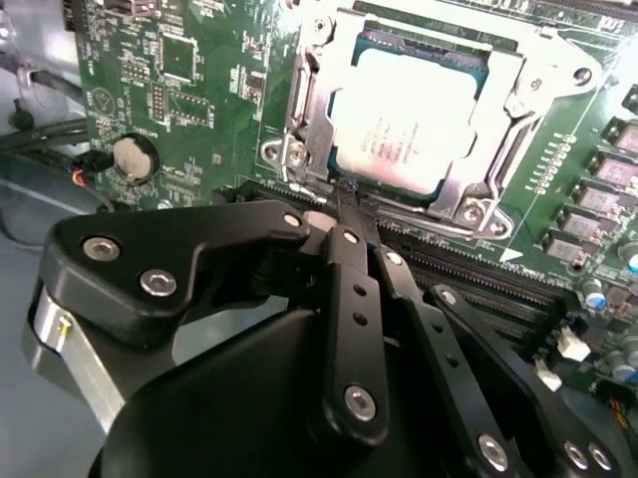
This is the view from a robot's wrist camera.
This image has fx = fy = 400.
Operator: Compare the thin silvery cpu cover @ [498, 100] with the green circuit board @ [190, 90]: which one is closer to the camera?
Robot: It's the thin silvery cpu cover.
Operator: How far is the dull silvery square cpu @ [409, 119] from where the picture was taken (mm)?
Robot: It's about 132 mm away.
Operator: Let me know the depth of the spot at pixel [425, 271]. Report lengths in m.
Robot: The camera is 0.167 m from the spot at pixel [425, 271].
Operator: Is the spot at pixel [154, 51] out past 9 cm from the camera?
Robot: yes
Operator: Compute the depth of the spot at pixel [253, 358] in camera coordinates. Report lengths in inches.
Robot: Depth: 2.8 in.
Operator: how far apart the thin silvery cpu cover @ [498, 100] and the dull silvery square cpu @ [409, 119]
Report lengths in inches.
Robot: Somewhere around 1.1 in.
